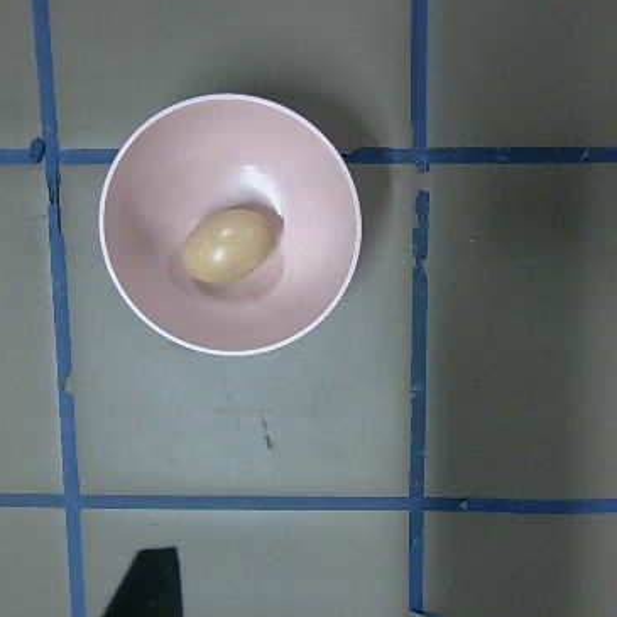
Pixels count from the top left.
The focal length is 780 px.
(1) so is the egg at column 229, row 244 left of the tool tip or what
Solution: Yes.
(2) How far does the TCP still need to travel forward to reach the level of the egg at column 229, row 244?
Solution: The egg at column 229, row 244 is 32.0 centimeters ahead.
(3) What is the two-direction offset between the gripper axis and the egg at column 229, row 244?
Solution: Go 8.8 centimeters left and 4.9 centimeters up.
